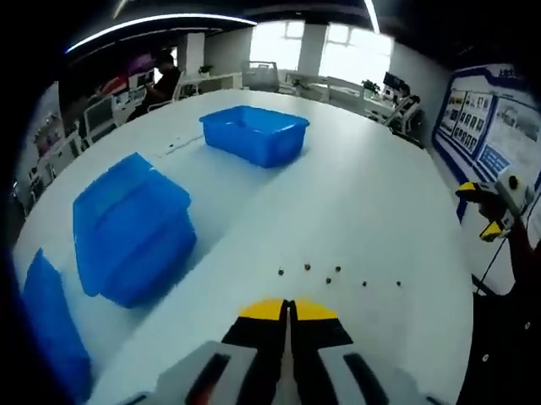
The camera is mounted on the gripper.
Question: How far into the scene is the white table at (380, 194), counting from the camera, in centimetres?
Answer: 25.1 centimetres

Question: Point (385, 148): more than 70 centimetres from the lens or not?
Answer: No

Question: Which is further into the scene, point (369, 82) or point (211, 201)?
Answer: Point (369, 82)

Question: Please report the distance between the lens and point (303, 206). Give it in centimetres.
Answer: 21.1 centimetres

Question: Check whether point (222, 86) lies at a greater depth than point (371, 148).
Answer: Yes

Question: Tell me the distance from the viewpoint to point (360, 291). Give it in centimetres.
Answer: 14.6 centimetres

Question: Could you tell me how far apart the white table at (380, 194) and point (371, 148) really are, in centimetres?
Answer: 20.0 centimetres

